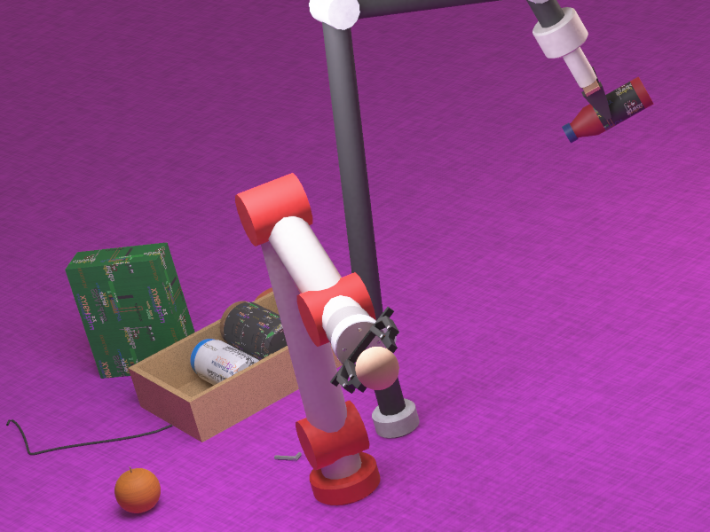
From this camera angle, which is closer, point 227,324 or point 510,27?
point 227,324

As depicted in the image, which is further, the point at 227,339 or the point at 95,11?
the point at 95,11

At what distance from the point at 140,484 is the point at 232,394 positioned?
26.8cm

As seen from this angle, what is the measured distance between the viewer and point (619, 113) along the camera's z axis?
161.88 inches

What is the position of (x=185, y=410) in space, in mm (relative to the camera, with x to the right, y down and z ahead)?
(-268, 230, 4220)

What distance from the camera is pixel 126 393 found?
4439 millimetres

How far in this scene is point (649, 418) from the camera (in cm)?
395.0

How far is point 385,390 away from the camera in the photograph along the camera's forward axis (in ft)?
13.317

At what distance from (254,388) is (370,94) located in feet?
4.033

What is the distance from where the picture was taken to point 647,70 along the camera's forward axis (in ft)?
16.754

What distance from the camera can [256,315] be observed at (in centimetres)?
433.6

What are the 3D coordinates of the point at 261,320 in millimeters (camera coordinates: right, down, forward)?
(-152, 88, 4316)

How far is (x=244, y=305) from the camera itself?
172.35 inches

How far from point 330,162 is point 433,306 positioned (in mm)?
714

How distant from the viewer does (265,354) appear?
4.284 m

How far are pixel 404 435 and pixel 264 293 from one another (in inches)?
23.39

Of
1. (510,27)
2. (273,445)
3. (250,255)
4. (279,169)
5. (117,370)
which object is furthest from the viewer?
(510,27)
